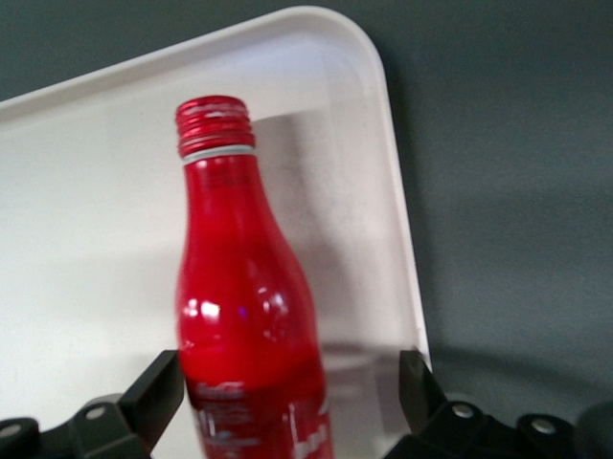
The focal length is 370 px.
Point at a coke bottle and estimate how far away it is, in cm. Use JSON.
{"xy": [250, 358], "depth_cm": 12.3}
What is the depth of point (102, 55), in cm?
18.7
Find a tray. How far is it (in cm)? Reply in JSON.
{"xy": [92, 195], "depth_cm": 19.3}
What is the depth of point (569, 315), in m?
0.14
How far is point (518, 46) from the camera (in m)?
0.14
